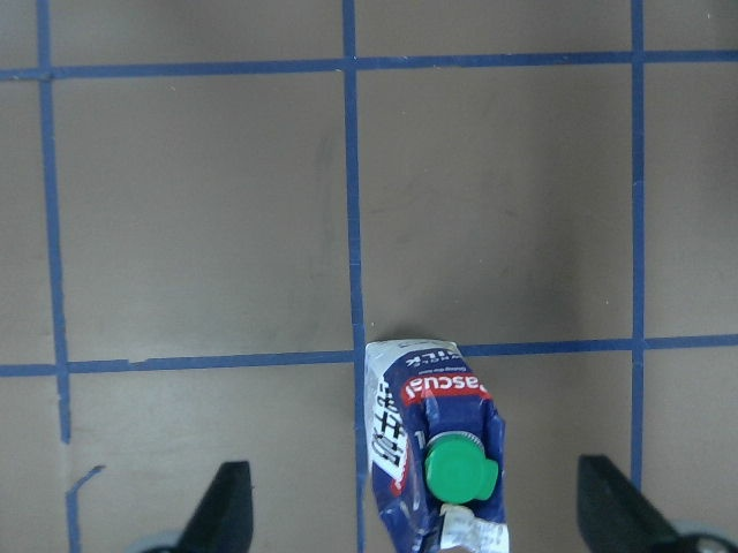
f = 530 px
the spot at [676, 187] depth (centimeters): 44.7
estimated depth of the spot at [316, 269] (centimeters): 44.1
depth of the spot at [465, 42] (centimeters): 43.1
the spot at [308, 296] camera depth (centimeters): 44.2
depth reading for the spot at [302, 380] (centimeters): 44.8
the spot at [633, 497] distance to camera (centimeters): 12.1
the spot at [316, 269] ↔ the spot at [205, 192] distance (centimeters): 10.9
